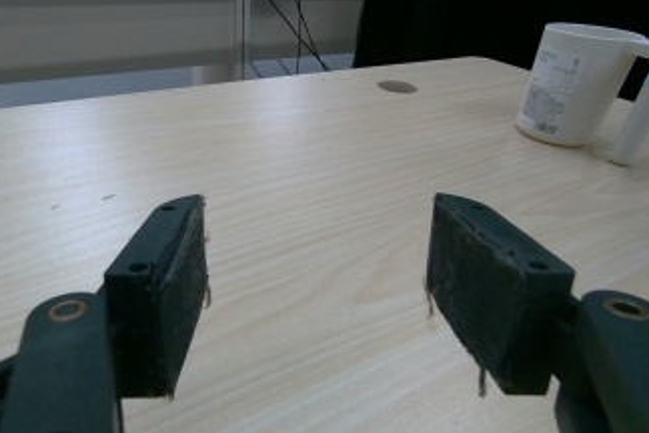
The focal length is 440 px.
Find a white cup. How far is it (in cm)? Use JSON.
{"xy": [585, 55], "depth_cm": 35.5}
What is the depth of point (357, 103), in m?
0.474
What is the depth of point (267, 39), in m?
1.676
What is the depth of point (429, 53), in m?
1.321
